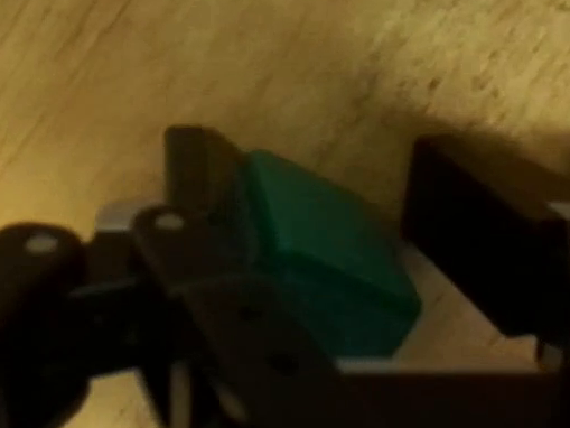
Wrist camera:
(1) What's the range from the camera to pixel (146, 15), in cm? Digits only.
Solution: 16.2
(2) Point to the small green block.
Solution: (323, 241)
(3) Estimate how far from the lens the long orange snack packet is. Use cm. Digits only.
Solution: Not found
